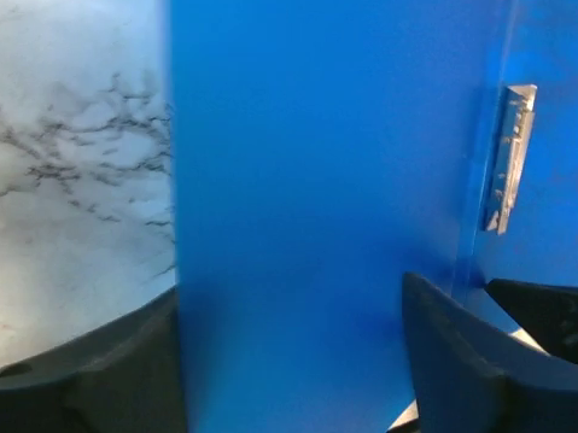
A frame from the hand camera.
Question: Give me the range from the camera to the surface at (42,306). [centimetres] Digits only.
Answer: 17.7

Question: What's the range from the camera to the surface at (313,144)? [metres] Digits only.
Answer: 0.208

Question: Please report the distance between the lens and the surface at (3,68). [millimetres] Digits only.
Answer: 148

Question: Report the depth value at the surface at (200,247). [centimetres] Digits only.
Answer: 19.6

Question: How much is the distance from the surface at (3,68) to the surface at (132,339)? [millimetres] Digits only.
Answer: 104

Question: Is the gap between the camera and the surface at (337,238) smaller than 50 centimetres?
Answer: Yes

